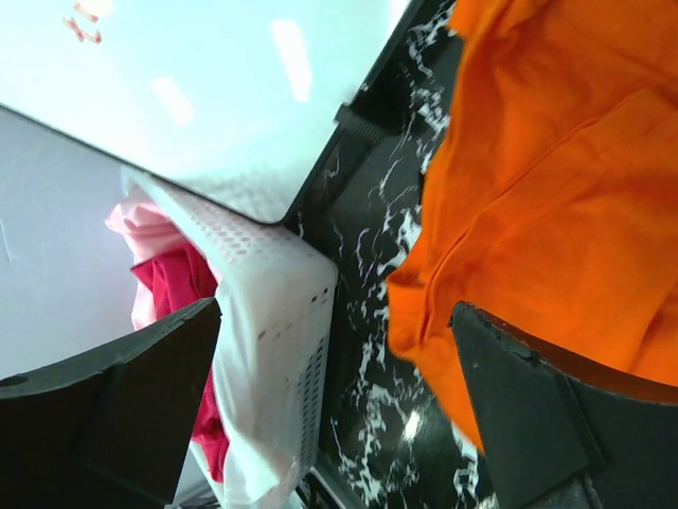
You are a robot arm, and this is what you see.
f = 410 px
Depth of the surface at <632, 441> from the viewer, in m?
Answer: 0.060 metres
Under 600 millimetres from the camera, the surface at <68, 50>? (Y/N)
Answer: Y
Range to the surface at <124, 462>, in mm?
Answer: 88 millimetres
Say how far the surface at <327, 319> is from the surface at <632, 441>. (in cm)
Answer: 29.7 centimetres
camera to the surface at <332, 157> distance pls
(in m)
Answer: 0.314 metres
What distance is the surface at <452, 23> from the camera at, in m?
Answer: 0.182 metres
